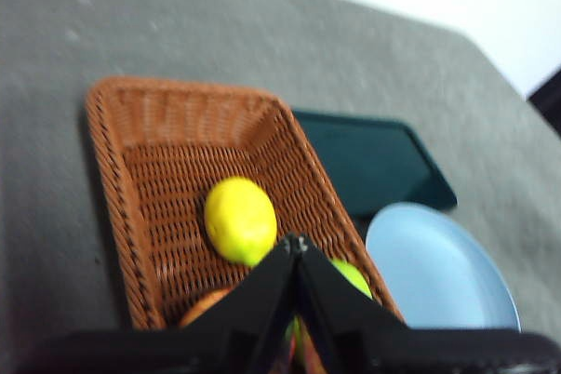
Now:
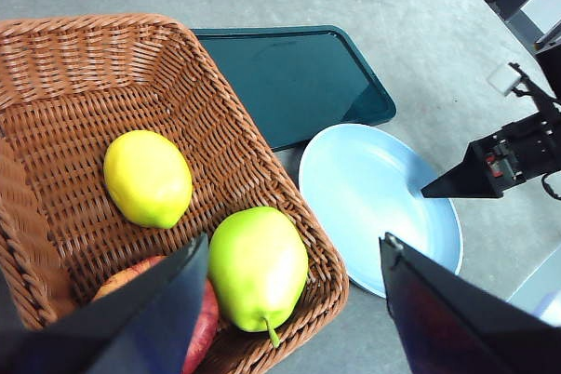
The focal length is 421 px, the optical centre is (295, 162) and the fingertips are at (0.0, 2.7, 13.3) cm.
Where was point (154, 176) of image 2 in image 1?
[249, 217]
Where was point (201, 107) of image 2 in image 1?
[287, 170]
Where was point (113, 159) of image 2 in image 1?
[217, 198]
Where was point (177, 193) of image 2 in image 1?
[264, 235]
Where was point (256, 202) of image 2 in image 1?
[327, 257]
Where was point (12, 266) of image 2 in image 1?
[131, 269]
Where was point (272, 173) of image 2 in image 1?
[345, 234]
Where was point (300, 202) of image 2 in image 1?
[370, 263]
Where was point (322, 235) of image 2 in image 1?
[389, 299]
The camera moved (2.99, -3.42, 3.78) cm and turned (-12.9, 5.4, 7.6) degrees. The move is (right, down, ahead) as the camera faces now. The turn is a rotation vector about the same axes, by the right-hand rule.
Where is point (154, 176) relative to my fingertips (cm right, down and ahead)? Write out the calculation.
Match in image 1: (249, 217)
Lens distortion: small
With the camera's turn undone = (249, 217) rotated by (12.9, -5.4, -7.6) degrees = (210, 130)
Parallax in x = 210 - 154 = 56 px
Pixels from centre = 210 - 295 = -85 px
Depth = (focal length × move right - pixels from centre × move ahead) / parallax = (421 × 2.99 - (-85) × 3.78) / 56 = (1258.79 - (-321.3)) / 56 = 1580.09 / 56 = 28.2 cm
Right of the camera = (x - centre x) × depth / focal length = (154 - 295) × 28.2 / 421 = -9.4 cm
Down from the camera = (y - centre y) × depth / focal length = (176 - 162) × 28.2 / 421 = 0.9 cm
Offset = (right, down, depth) - fingertips = (-9.4, 0.9, 28.2) - (0.0, 2.7, 13.3) = (-9.4, -1.8, 14.9) cm
Between the fingers? no
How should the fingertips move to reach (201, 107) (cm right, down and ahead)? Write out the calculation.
Match in image 1: (287, 170)
Lens distortion: small
With the camera's turn undone = (287, 170) rotated by (12.9, -5.4, -7.6) degrees = (241, 78)
Parallax in x = 241 - 201 = 40 px
Pixels from centre = 241 - 295 = -54 px
Depth = (focal length × move right - pixels from centre × move ahead) / parallax = (421 × 2.99 - (-54) × 3.78) / 40 = (1258.79 - (-204.12)) / 40 = 1462.91 / 40 = 36.6 cm
Right of the camera = (x - centre x) × depth / focal length = (201 - 295) × 36.6 / 421 = -8.2 cm
Down from the camera = (y - centre y) × depth / focal length = (107 - 162) × 36.6 / 421 = -4.8 cm
Offset = (right, down, depth) - fingertips = (-8.2, -4.8, 36.6) - (0.0, 2.7, 13.3) = (-8.2, -7.5, 23.3) cm
Between the fingers? no
